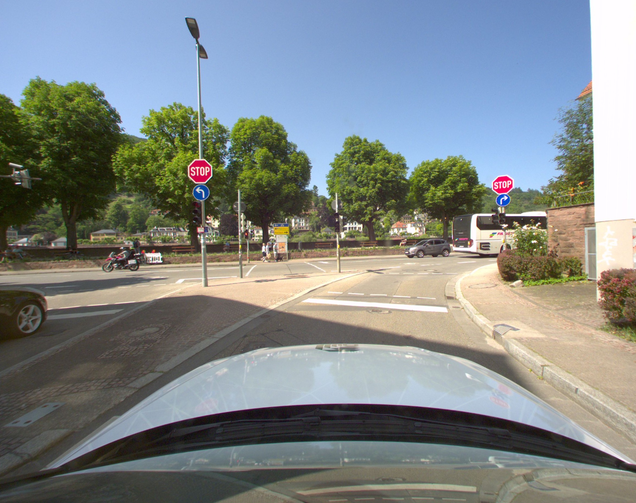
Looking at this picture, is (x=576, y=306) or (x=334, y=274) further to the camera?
(x=334, y=274)

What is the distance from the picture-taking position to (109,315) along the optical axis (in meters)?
6.77

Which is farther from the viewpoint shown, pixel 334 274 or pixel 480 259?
pixel 480 259

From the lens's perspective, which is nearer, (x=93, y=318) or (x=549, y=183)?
(x=93, y=318)

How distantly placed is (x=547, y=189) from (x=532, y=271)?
6.57 meters

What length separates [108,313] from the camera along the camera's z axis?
7.08 m

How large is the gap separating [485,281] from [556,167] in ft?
21.7

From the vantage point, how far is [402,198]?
34.3m

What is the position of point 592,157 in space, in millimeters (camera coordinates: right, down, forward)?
(5754, -1940, 5098)

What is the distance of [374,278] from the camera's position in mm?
11499

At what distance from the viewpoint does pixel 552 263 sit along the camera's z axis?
7831mm

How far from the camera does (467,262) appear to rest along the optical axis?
17.2 meters

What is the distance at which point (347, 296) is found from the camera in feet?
25.8

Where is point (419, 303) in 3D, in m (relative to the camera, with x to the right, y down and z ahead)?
(2.71, 1.36, 6.82)

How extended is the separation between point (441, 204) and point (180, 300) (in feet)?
110

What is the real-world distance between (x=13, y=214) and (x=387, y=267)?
3551cm

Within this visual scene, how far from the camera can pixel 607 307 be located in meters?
3.82

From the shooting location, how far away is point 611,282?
12.2 feet

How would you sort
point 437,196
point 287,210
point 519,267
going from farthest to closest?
1. point 437,196
2. point 287,210
3. point 519,267

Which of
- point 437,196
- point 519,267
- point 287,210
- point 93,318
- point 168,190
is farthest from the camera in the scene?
point 437,196

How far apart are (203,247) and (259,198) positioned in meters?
9.27

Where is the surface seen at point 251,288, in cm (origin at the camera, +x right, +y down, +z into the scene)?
(-228, 125, 931)

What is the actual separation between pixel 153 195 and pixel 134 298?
22.2 metres
